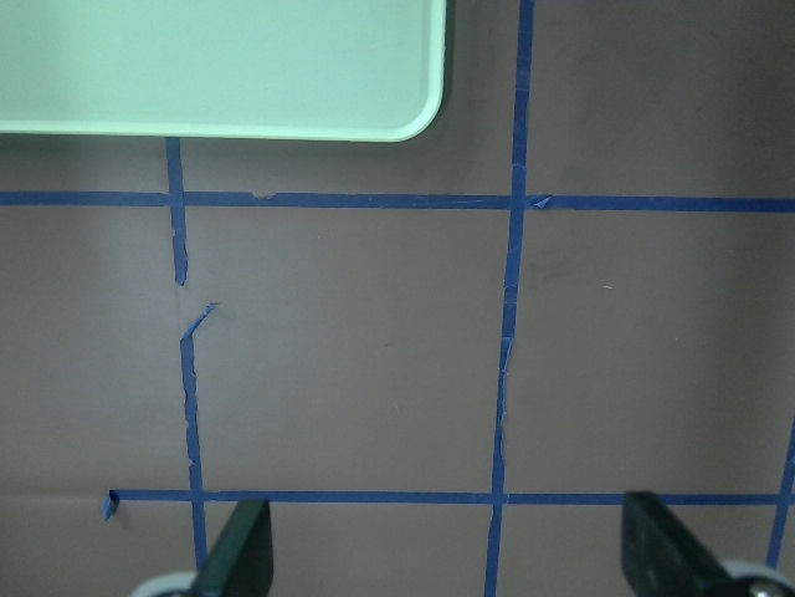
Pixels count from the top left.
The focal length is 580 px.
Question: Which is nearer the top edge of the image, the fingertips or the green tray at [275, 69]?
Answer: the green tray at [275, 69]

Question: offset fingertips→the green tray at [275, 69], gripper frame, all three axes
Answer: left: 3.9 inches; up: 7.4 inches; forward: 9.8 inches

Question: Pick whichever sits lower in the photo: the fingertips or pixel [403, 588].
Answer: pixel [403, 588]

